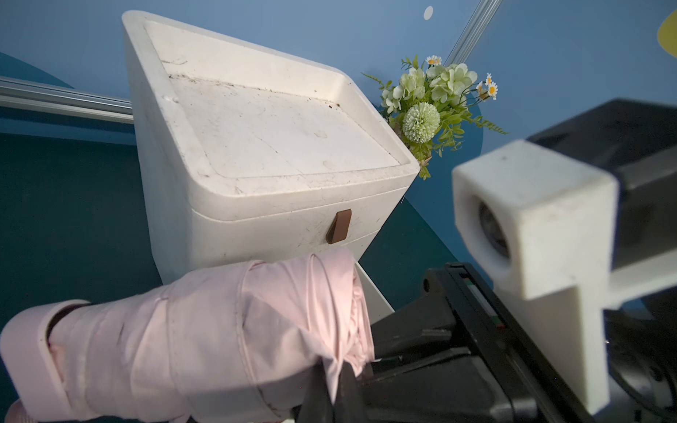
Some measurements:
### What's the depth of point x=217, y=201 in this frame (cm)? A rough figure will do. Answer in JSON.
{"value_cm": 15}

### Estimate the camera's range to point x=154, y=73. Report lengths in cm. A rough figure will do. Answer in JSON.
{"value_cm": 18}

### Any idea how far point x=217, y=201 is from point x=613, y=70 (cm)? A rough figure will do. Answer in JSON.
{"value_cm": 70}

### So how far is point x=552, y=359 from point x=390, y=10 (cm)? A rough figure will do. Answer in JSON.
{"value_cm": 63}

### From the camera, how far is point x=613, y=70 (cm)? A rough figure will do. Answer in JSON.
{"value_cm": 48}

